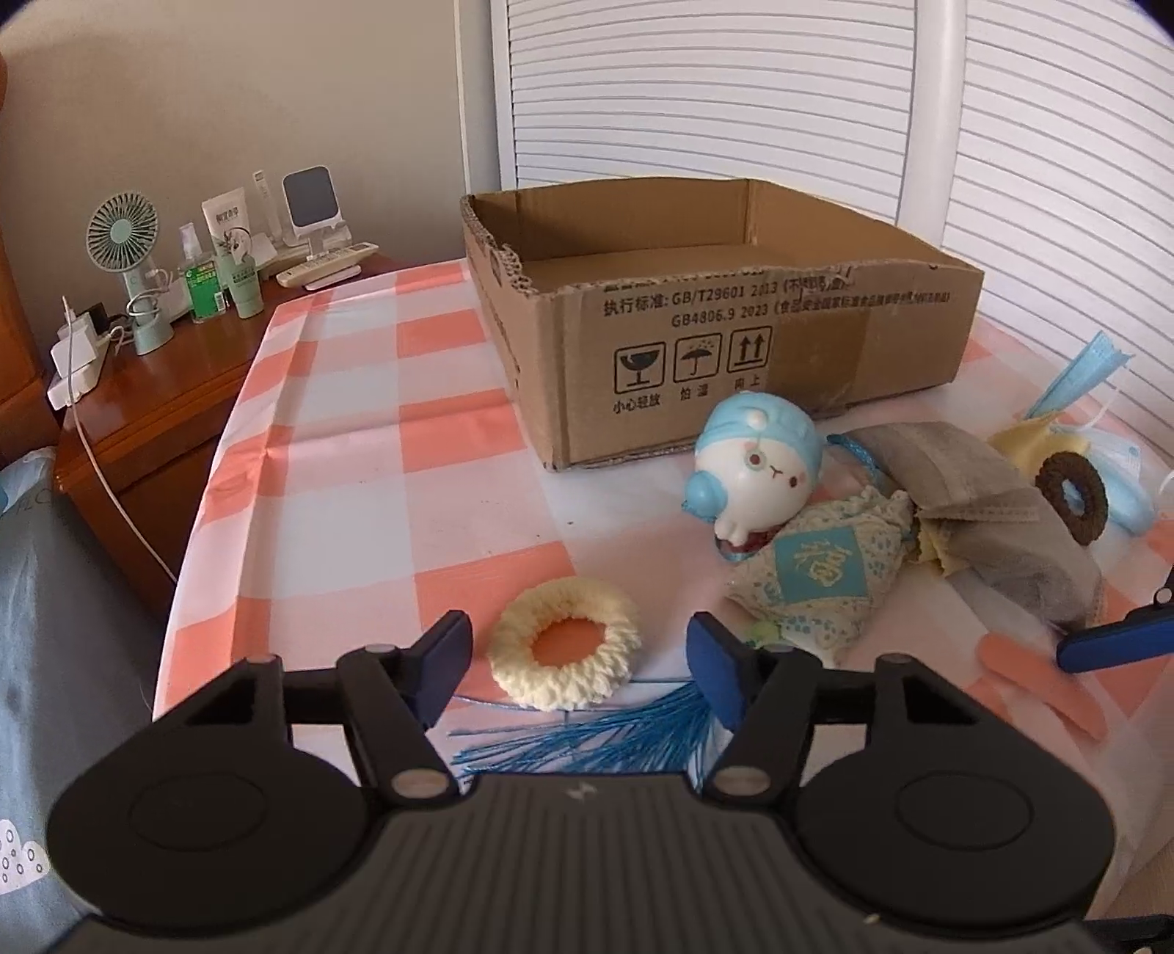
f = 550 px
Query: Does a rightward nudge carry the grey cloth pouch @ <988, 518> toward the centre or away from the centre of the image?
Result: away from the centre
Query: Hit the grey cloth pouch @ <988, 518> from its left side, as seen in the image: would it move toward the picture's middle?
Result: no
